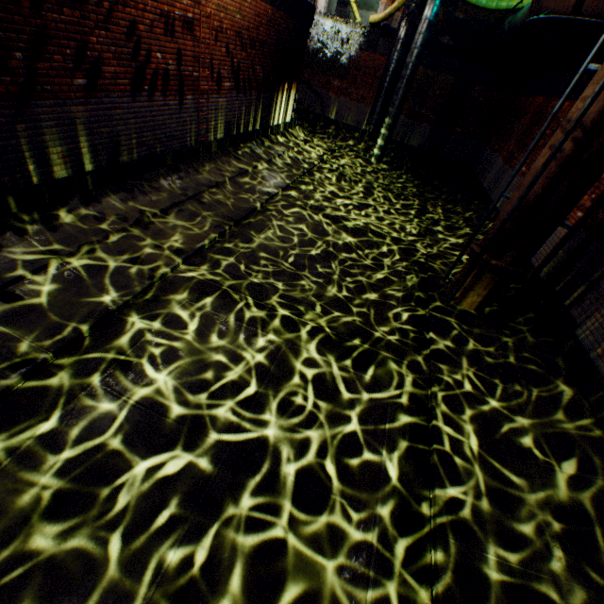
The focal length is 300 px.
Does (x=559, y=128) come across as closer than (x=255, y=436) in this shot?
No

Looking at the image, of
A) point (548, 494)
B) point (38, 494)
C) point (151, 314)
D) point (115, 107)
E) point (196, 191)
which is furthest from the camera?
point (196, 191)

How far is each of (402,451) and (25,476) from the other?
423cm

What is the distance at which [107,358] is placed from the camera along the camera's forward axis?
4.07 metres

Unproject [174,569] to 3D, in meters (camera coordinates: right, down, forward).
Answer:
(-1.18, 2.47, 2.79)

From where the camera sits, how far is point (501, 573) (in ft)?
10.2

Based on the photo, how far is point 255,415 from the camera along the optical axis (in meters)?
4.12

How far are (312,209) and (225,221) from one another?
3.24m

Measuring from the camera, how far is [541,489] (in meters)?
3.69

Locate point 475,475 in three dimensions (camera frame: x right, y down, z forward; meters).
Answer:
(2.22, 2.22, 3.87)

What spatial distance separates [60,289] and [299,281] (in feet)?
13.8

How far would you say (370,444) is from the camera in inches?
163

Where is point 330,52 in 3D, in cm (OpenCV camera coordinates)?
(163, -1413, 1709)

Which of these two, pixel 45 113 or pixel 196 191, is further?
pixel 196 191

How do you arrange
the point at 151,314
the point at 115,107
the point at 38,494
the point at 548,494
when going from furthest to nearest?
the point at 115,107, the point at 151,314, the point at 548,494, the point at 38,494

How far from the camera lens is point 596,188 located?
6.62 metres

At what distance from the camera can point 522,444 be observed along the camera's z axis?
13.8 feet

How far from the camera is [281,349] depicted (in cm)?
502

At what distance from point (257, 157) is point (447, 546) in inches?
451

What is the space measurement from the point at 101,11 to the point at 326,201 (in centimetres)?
732

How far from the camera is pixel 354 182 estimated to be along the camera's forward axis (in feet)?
42.7

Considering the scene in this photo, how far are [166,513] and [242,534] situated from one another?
0.80 meters

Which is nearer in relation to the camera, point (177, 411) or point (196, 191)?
point (177, 411)
